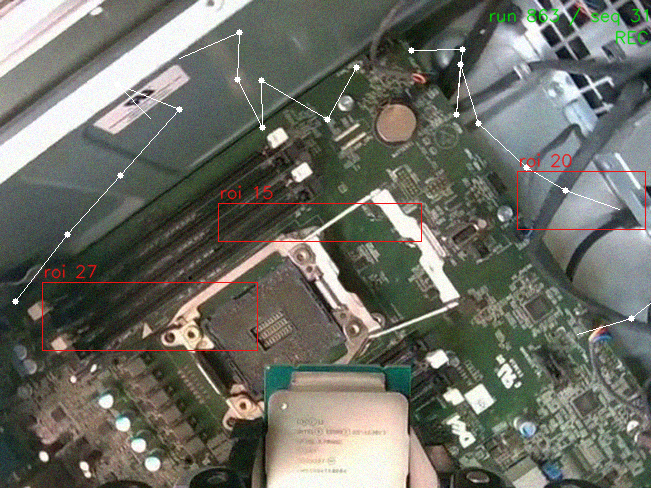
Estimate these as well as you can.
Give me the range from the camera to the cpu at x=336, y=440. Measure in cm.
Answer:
14.5
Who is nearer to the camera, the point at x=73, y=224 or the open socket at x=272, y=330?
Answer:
point at x=73, y=224
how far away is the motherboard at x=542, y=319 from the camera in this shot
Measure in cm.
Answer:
27.0
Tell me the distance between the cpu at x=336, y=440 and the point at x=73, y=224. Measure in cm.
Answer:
15.2
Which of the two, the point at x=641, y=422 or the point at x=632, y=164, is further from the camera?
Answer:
point at x=641, y=422
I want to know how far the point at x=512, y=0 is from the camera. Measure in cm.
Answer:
27.2
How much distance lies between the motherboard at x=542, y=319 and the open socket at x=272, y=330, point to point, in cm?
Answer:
14.5
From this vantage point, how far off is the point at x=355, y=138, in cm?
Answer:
26.2
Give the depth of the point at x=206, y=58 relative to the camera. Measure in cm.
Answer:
15.3
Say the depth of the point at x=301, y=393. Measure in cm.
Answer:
14.5
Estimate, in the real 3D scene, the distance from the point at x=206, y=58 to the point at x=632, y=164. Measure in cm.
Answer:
15.4
